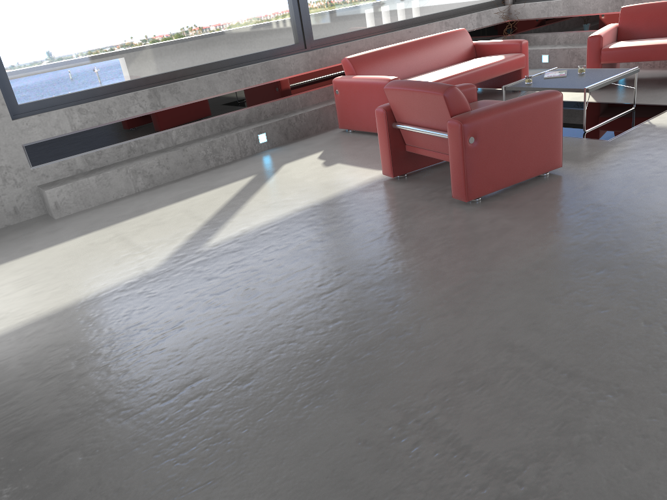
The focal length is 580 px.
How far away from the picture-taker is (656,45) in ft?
21.9

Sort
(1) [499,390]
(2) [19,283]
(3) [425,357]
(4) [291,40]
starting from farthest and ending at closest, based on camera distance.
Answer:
(4) [291,40], (2) [19,283], (3) [425,357], (1) [499,390]

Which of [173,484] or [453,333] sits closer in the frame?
[173,484]

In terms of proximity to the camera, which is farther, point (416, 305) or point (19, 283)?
point (19, 283)

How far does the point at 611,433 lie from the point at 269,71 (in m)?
6.12

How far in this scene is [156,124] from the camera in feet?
21.2

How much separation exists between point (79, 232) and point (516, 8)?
797cm

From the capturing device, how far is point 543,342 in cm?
270

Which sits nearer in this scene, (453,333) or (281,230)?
(453,333)

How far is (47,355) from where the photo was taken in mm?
3300

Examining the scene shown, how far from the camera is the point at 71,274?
435 centimetres

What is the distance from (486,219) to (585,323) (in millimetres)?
1456

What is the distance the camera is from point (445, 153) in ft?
15.3

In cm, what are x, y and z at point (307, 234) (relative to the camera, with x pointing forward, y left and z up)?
(436, 20, 12)

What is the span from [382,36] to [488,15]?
2.41m

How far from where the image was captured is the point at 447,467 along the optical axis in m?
2.11

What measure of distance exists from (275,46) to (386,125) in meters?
3.04

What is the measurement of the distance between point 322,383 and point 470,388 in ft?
2.20

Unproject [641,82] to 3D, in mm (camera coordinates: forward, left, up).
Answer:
(7311, -3903, 2123)

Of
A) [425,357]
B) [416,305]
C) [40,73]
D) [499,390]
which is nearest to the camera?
[499,390]

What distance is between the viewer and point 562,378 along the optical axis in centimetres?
246

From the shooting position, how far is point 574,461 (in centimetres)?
205

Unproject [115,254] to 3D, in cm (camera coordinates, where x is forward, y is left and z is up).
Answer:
(460, 174, -3)
